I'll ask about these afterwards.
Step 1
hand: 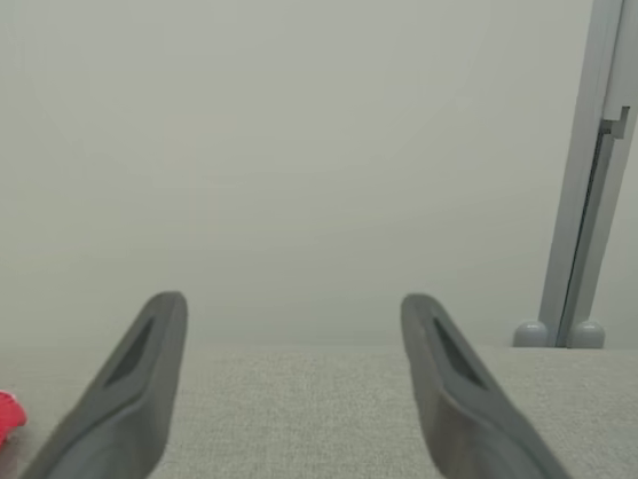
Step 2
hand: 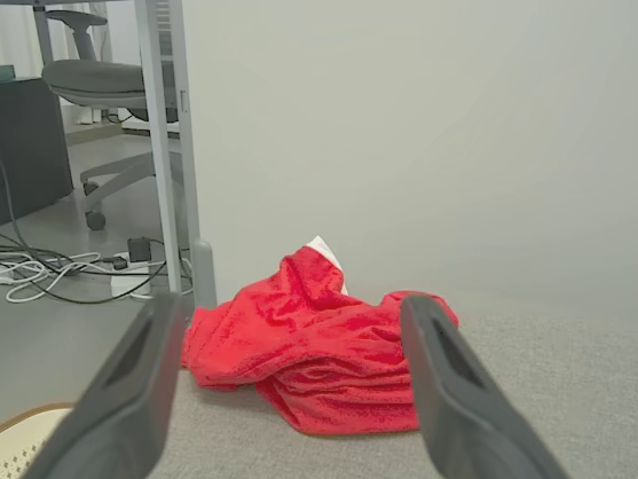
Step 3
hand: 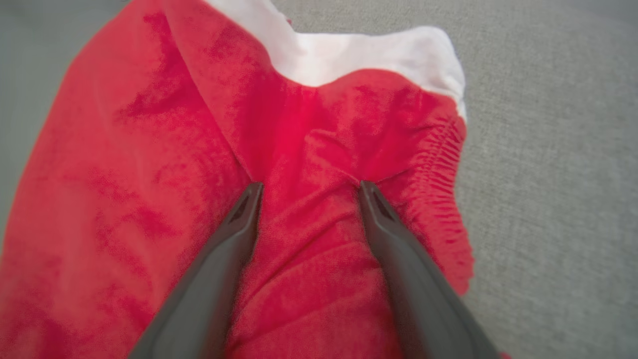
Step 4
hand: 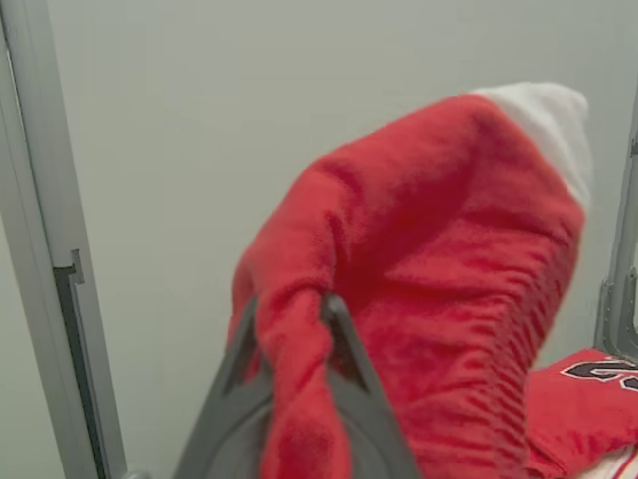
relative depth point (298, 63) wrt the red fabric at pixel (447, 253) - 47.8 cm
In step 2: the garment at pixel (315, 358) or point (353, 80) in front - the garment at pixel (315, 358)
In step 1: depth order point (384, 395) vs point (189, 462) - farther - point (384, 395)
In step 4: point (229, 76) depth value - 55.2 cm
